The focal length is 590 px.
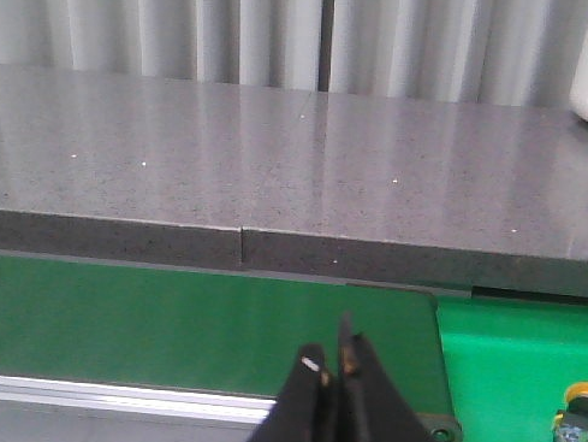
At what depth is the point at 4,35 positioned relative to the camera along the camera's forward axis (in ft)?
3.881

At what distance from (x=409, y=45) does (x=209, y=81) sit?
0.388 metres

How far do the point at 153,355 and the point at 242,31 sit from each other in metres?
0.835

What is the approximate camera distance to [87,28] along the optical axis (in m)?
1.162

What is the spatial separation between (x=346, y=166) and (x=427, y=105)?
1.357 ft

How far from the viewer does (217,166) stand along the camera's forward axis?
0.712 meters

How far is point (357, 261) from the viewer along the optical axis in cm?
55.9

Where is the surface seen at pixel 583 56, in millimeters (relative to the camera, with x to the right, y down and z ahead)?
(475, -270, 957)

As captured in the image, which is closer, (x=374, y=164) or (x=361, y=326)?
(x=361, y=326)

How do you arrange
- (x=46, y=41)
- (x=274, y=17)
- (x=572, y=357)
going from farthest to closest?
(x=46, y=41) → (x=274, y=17) → (x=572, y=357)

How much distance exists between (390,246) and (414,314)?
87mm

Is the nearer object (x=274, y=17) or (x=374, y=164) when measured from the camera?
(x=374, y=164)

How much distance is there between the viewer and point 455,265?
54.6 centimetres

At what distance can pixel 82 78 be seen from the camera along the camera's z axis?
44.24 inches

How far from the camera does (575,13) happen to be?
107.3 cm

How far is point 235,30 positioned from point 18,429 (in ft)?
2.873

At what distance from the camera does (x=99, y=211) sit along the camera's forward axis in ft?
1.908

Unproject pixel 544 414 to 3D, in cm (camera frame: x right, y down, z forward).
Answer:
(20.4, 15.8, 47.6)

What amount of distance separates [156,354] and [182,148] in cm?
39.8

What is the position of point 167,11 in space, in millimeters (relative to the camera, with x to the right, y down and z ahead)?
(-236, -393, 1136)

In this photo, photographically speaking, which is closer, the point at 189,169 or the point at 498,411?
the point at 498,411

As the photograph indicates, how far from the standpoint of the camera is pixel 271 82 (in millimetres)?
1180

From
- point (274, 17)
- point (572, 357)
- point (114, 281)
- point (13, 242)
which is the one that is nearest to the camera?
point (114, 281)
